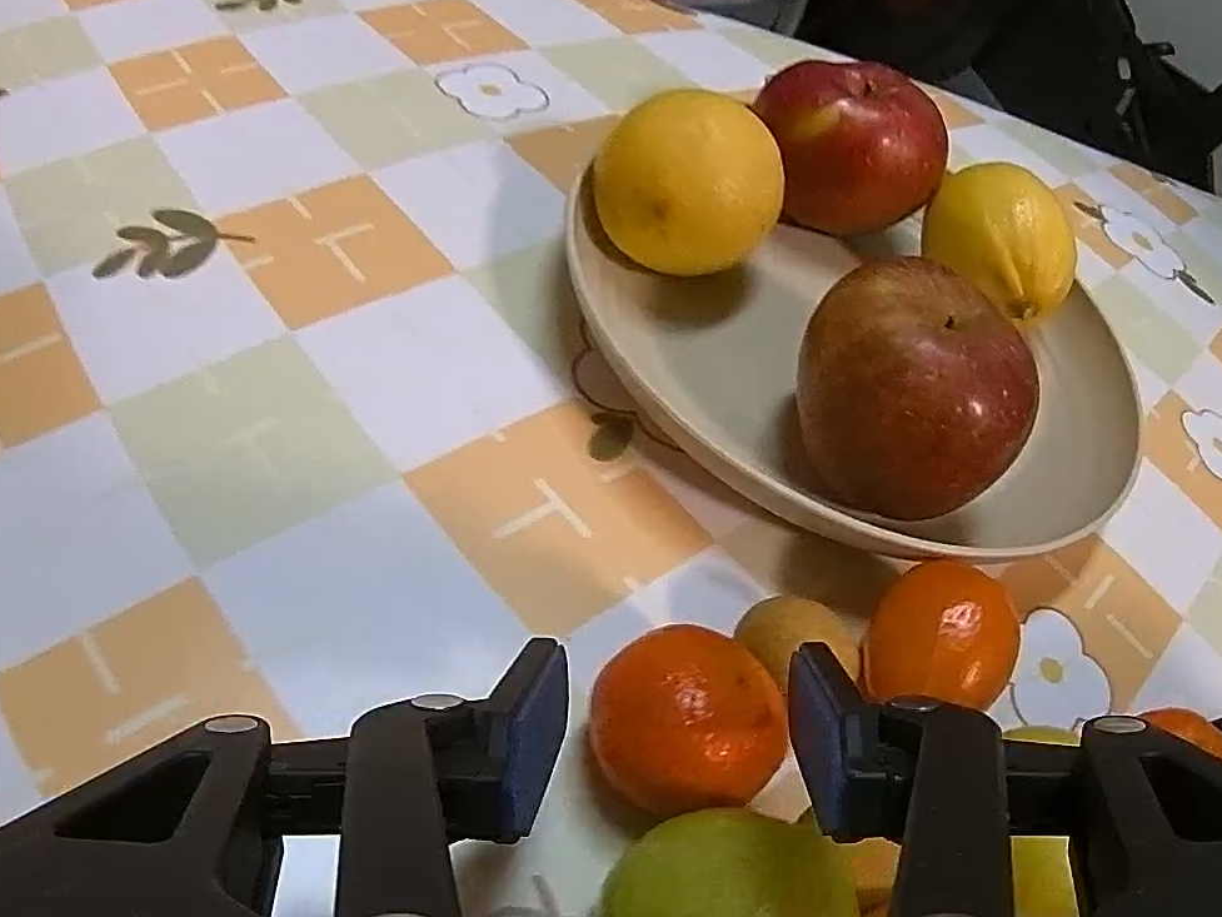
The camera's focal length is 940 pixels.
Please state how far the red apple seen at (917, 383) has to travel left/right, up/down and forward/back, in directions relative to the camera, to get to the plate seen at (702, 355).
4.8 centimeters to the left, 1.1 centimeters up and 5.7 centimeters forward
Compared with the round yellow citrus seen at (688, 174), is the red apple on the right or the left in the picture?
Right
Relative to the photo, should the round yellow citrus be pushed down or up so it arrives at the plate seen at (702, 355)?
Down
